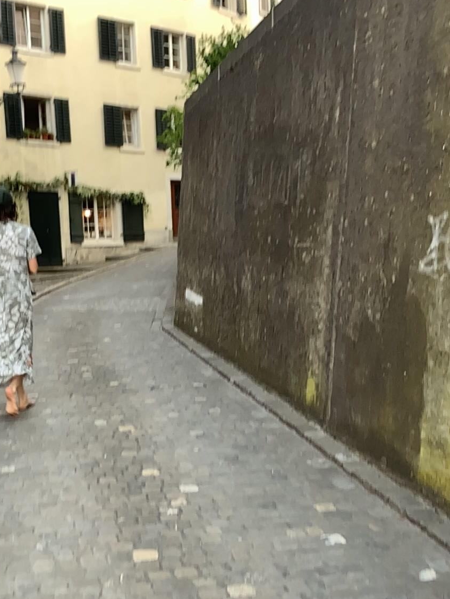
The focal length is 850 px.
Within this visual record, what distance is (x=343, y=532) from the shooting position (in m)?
3.84

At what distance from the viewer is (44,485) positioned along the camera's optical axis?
14.6 ft

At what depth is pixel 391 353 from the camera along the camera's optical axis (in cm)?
466

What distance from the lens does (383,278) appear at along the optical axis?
4809 mm

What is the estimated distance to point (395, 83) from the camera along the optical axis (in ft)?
15.7

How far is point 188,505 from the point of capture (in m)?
4.20

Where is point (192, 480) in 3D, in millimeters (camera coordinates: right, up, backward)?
(-177, -986, -4573)

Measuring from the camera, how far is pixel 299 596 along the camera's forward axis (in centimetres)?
320

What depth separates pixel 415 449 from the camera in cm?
432

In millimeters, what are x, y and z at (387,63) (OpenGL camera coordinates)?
(911, 1326, -4898)

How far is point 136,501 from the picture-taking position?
13.9 feet
